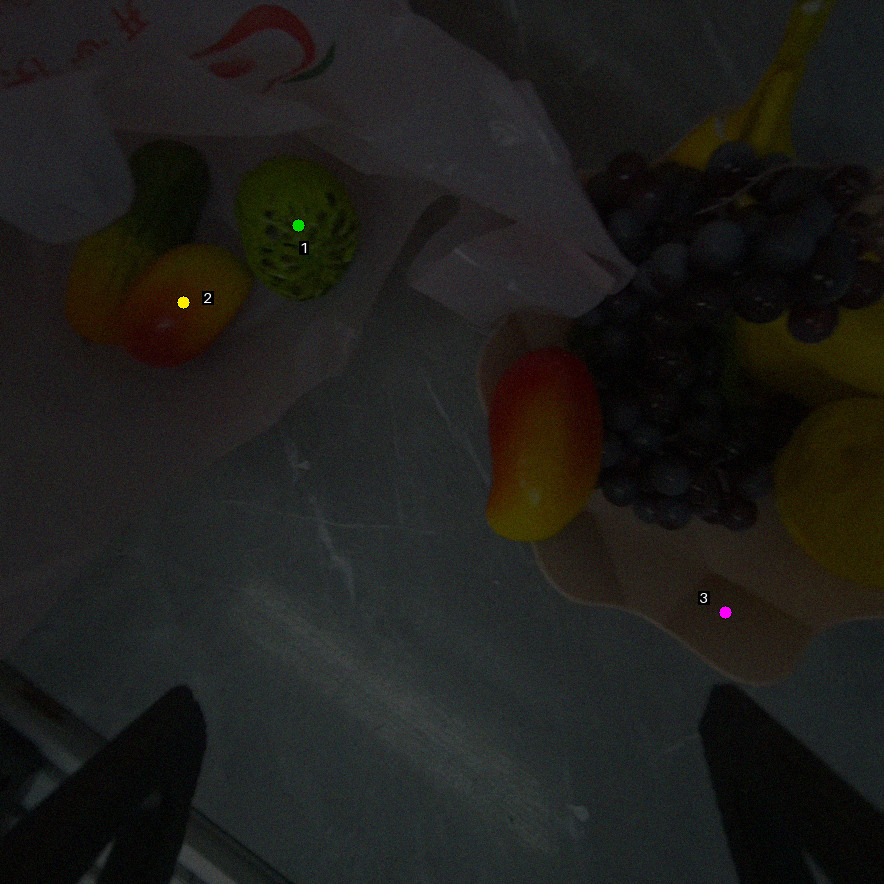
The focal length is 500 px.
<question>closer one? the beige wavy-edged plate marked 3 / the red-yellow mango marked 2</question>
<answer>beige wavy-edged plate</answer>
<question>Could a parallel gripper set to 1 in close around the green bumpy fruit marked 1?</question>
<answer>No.</answer>
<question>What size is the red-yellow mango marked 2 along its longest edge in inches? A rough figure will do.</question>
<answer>3</answer>
